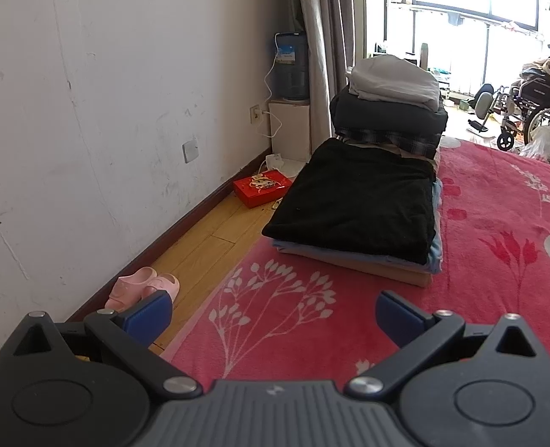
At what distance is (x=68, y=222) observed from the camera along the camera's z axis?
2.761 ft

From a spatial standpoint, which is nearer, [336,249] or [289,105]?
[336,249]

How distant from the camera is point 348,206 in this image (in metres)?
0.450

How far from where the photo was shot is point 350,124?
695mm

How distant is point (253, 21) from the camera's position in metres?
1.364

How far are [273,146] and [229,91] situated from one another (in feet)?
1.679

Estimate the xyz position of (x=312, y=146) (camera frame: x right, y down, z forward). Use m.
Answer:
(0.211, -0.433, 1.730)

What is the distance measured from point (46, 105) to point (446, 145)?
114.9cm

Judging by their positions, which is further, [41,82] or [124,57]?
[124,57]

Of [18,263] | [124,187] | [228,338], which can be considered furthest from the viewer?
[124,187]

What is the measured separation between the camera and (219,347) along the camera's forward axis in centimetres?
35.8

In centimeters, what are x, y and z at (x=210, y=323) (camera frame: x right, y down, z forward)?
(-8.6, 13.3, 39.9)

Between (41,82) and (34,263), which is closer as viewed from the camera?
(41,82)

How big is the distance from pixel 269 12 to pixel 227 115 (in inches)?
26.26

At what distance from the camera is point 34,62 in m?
0.592

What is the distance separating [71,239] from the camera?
2.828ft

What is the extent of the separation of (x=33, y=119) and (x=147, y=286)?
26.25 inches

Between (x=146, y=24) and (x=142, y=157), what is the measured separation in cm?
49.2

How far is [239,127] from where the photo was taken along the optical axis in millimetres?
1530

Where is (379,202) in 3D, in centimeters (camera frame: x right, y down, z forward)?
(15.4, -3.1, 44.8)

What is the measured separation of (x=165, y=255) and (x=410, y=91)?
1.065 meters

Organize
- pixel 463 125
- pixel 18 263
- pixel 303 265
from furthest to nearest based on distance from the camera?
pixel 463 125
pixel 18 263
pixel 303 265

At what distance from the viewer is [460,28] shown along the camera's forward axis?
2.327 m
